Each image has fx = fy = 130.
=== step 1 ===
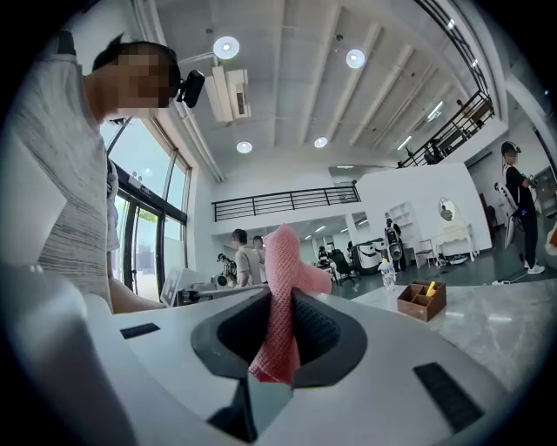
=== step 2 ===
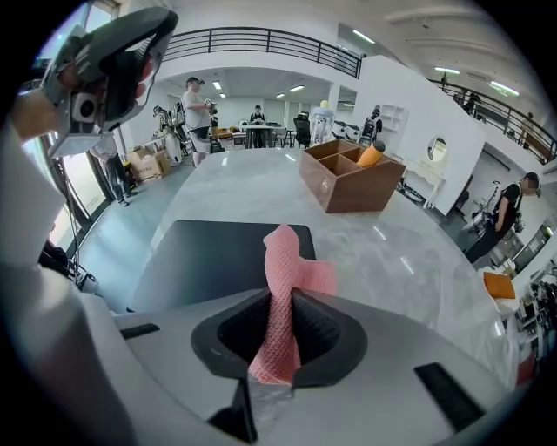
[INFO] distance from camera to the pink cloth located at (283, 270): 0.10 meters
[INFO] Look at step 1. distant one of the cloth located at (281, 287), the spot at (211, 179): the spot at (211, 179)
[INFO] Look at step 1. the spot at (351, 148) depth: 5.47 meters
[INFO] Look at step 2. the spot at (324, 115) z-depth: 0.42 meters
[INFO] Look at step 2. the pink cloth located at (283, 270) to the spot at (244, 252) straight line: 0.06 meters
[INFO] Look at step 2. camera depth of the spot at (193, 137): 1.31 meters
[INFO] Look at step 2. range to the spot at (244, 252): 0.15 meters
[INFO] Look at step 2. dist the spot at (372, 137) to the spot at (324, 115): 3.28 meters
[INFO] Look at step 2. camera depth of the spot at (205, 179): 0.34 meters
